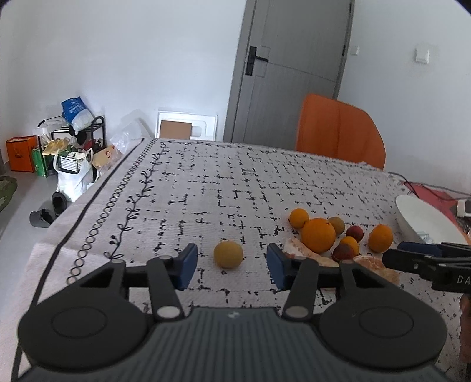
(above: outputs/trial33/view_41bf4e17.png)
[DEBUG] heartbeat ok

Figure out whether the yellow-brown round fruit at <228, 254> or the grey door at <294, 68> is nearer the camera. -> The yellow-brown round fruit
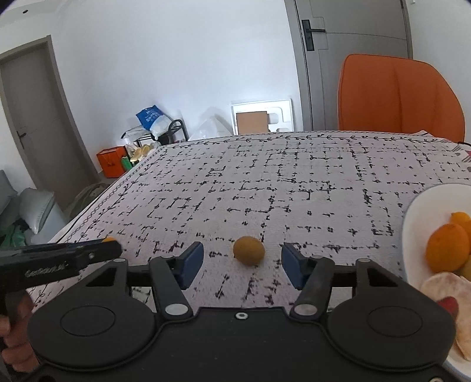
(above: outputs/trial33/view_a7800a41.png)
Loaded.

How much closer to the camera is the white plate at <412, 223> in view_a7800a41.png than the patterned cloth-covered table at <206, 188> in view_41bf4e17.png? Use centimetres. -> 17.5cm
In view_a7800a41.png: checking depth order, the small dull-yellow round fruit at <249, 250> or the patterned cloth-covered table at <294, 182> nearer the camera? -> The small dull-yellow round fruit
